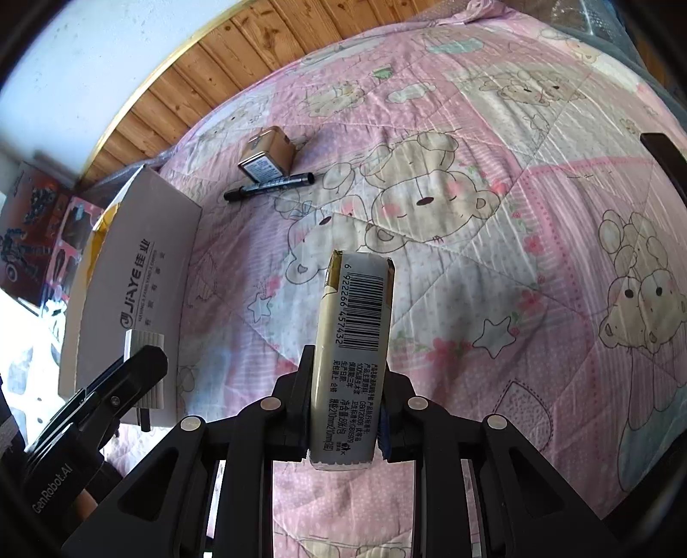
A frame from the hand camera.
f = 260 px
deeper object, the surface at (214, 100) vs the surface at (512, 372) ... surface at (214, 100)
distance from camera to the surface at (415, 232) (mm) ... 190
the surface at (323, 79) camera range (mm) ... 370
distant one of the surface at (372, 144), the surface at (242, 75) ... surface at (242, 75)
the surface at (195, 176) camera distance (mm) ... 421
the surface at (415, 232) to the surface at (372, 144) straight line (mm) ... 124
